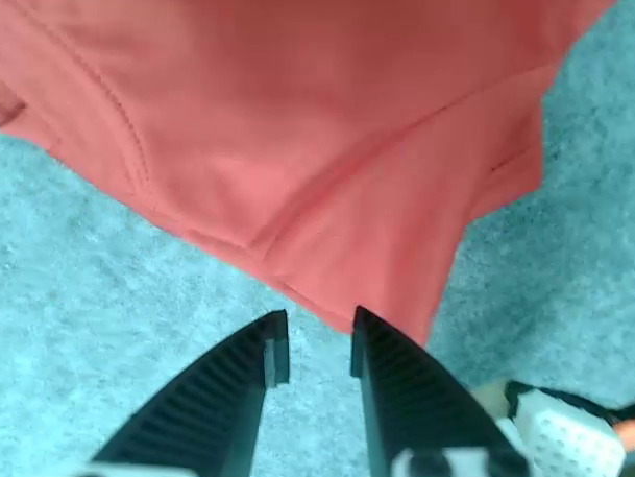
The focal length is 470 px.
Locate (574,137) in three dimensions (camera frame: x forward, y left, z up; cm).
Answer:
(19.0, -10.2, 4.0)

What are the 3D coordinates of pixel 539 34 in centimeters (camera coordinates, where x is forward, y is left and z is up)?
(17.2, -8.1, 7.4)

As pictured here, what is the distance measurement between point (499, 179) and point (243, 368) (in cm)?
13.6

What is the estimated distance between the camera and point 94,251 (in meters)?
0.20

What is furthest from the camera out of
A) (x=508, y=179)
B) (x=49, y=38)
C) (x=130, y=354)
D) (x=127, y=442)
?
(x=130, y=354)

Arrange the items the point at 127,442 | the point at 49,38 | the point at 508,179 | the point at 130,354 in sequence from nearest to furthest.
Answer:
the point at 127,442 → the point at 49,38 → the point at 508,179 → the point at 130,354

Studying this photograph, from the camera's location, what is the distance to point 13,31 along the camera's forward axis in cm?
16.5

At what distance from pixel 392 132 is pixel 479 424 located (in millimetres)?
123

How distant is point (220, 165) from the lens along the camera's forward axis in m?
0.19

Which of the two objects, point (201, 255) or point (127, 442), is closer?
point (127, 442)

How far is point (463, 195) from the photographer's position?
0.608ft

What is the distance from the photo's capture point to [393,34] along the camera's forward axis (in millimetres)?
171

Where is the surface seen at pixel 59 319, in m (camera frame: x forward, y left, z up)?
(0.212, 0.116, -0.037)

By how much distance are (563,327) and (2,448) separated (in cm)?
28.9

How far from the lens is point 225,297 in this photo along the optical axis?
0.690 feet

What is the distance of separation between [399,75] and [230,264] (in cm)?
10.3

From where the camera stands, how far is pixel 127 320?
0.700ft

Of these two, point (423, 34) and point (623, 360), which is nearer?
point (423, 34)

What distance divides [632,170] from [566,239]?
37mm

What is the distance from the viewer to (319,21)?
16.8cm

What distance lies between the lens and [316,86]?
177 mm

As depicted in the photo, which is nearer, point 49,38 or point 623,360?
point 49,38

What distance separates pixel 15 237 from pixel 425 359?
176 mm
